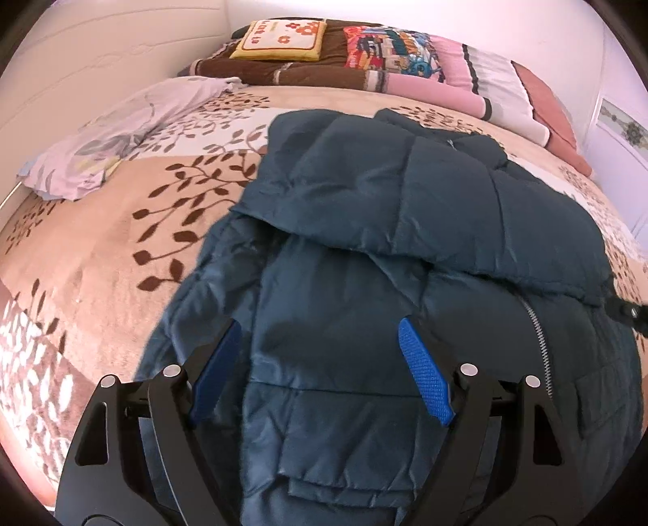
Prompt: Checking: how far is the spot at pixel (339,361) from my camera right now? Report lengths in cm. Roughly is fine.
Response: The depth is 11 centimetres.

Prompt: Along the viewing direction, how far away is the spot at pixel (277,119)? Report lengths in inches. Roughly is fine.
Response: Close to 10 inches.

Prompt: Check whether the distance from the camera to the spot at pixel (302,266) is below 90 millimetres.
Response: nope

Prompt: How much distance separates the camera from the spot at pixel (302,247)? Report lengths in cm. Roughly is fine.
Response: 15 centimetres, roughly.

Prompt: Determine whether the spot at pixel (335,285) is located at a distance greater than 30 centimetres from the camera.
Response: nope

